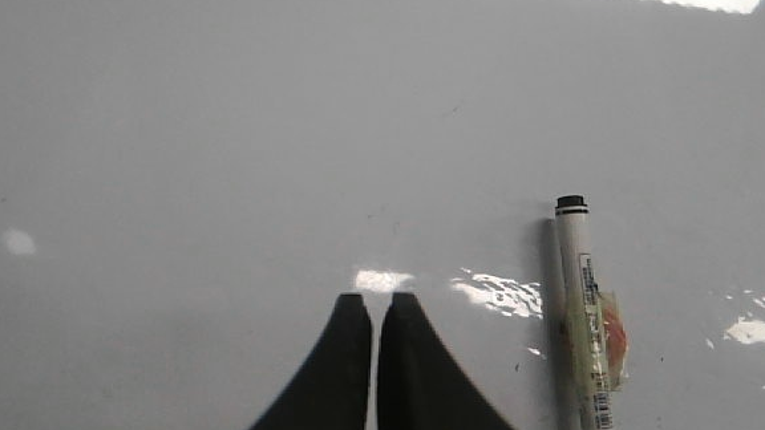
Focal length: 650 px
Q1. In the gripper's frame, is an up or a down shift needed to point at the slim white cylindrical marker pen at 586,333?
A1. down

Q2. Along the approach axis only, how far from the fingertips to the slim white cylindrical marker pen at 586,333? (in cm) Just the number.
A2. 15.7

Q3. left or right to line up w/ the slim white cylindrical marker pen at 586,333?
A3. right

